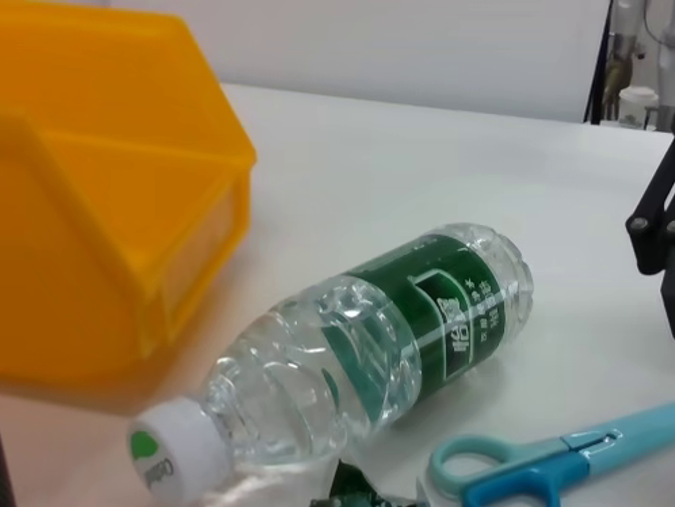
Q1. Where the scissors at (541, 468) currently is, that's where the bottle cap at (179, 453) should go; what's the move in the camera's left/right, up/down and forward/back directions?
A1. Right: 0.119 m / down: 0.013 m / forward: 0.049 m

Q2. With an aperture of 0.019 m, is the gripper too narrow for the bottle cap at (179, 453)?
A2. Yes

